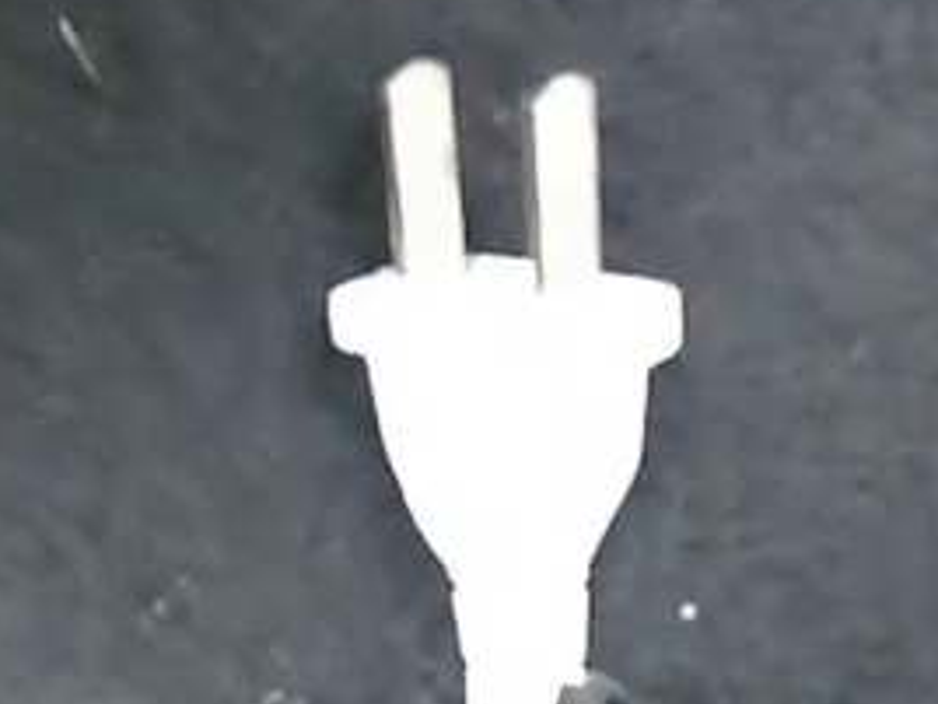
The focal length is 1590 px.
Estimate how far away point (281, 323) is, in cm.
12.4
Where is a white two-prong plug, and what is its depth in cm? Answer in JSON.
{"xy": [509, 425], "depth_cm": 12.2}
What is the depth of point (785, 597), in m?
0.137
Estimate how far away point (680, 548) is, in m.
0.135
